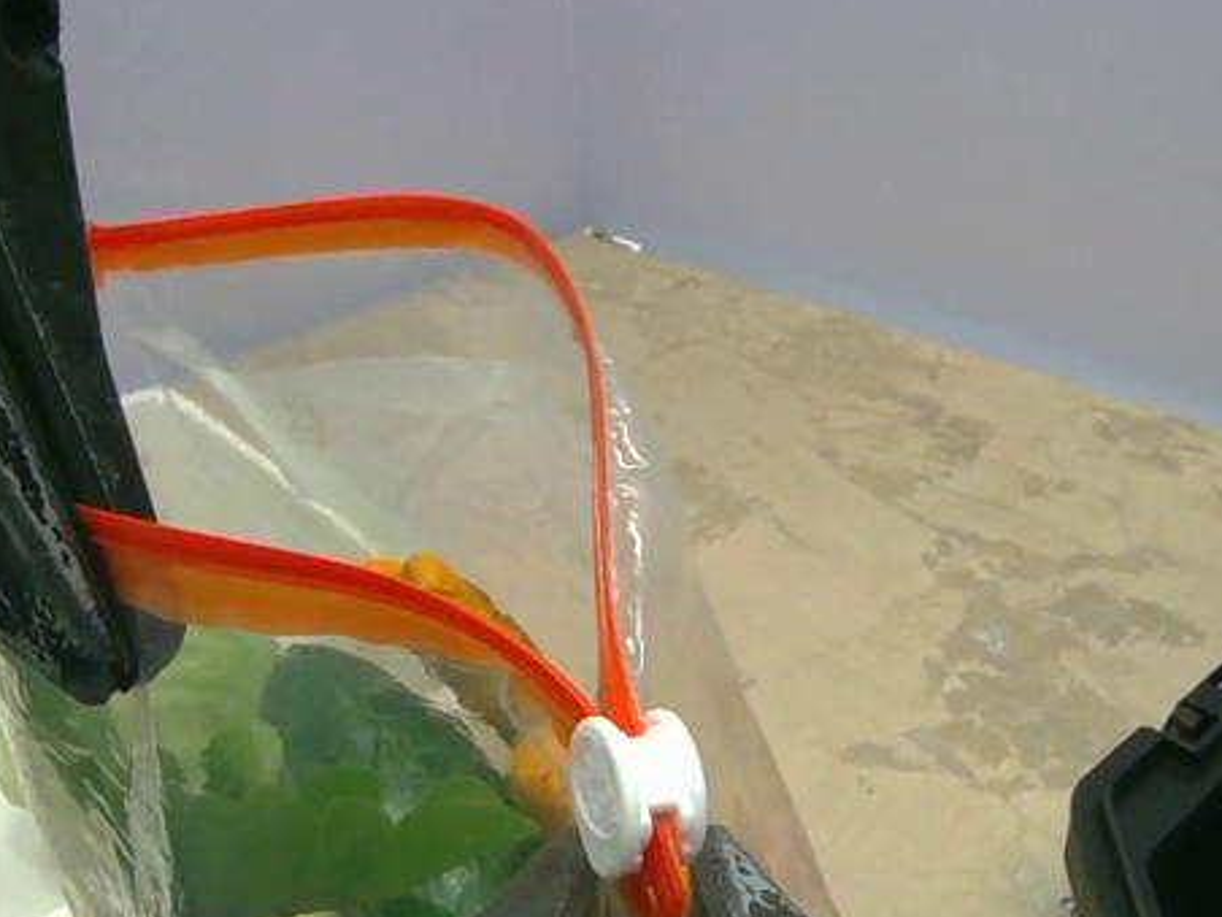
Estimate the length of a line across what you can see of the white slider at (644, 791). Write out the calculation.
True size ≈ 1.3 cm
Opposite edges: (575, 802), (703, 782)
Size in pixels = √((703 - 575)² + (802 - 782)²) = 130 px
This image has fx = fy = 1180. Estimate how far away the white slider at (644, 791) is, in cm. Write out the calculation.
Distance = focal length × true size / size in pixels = 1180 × 1.3 / 130 = 11.8 cm
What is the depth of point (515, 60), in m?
0.89
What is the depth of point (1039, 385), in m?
0.70
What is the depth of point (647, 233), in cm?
94.4
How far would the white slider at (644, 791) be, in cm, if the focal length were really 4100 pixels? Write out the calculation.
Distance = focal length × true size / size in pixels = 4100 × 1.3 / 130 = 41.0 cm
